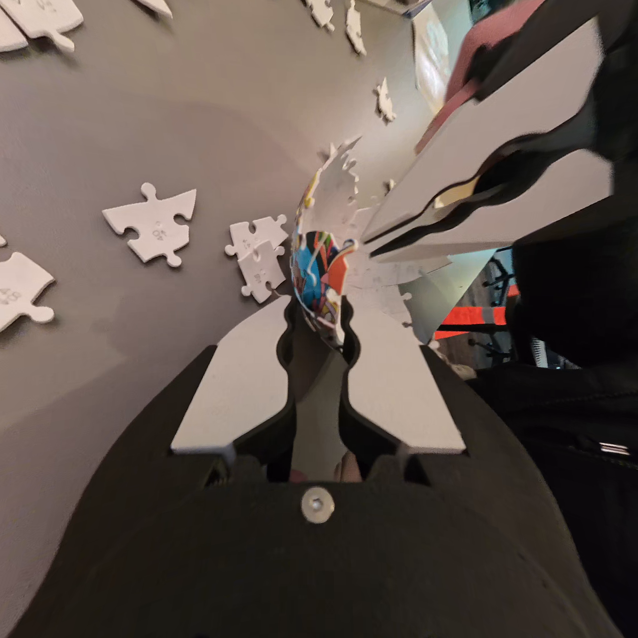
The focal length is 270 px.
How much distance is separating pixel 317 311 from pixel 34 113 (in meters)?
0.125

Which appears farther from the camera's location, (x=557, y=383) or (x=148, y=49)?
(x=557, y=383)

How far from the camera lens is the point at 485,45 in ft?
0.381

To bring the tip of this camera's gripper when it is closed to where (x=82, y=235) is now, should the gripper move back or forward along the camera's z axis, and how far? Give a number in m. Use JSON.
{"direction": "back", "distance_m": 0.041}

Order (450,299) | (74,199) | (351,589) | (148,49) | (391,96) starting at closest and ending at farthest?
1. (351,589)
2. (74,199)
3. (148,49)
4. (391,96)
5. (450,299)

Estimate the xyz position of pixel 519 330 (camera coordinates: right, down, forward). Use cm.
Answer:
(28.5, 1.6, 38.0)

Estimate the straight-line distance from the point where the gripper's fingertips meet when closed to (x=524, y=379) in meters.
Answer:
0.271

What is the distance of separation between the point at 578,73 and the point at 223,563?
0.569 ft

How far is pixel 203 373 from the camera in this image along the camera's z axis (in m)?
0.082

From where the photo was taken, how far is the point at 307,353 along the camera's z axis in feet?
0.580

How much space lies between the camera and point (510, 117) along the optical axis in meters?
0.101

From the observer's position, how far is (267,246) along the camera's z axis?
0.514 ft

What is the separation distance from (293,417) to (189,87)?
0.170 meters

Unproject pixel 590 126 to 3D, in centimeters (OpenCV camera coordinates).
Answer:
(11.3, -8.0, 11.1)

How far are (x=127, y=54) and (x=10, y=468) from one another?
0.553 ft

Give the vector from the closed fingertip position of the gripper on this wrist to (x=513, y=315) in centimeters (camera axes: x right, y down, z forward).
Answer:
(27.5, 0.5, 23.6)

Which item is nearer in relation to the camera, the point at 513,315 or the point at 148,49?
the point at 148,49

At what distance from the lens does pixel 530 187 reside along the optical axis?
4.43 inches

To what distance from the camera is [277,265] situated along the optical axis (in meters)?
0.163

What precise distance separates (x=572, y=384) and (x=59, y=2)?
16.43 inches

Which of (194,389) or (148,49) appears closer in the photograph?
(194,389)

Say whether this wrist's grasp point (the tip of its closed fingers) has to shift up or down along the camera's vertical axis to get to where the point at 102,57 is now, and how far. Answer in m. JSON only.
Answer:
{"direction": "up", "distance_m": 0.100}

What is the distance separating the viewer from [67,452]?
0.306 ft

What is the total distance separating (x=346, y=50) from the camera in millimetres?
247

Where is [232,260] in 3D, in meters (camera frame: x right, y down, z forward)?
(-0.047, -0.032, 0.145)

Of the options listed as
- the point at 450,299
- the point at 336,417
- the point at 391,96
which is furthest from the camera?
the point at 450,299

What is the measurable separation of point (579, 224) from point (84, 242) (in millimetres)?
206
